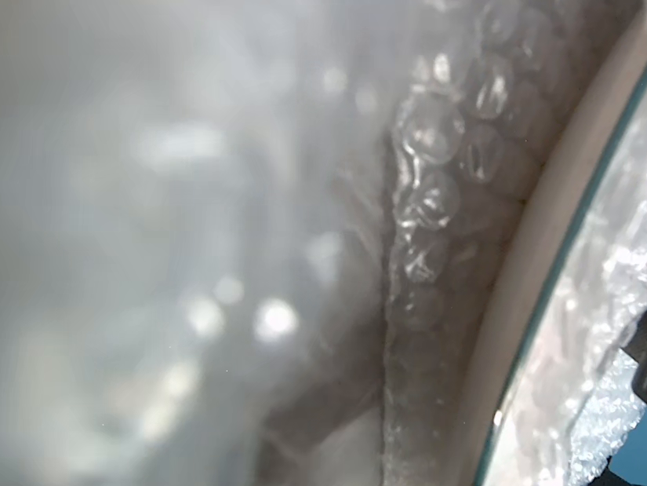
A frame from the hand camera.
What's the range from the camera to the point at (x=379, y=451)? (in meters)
Roughly 0.114 m.
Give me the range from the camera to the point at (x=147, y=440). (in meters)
Roughly 0.067 m.
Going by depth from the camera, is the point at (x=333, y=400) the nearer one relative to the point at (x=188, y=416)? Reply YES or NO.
NO.
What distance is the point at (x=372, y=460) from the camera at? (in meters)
Roughly 0.113 m.
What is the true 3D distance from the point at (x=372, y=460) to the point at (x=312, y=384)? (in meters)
Roughly 0.037 m.
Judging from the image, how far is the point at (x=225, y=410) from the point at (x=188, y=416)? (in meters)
Roughly 0.006 m.
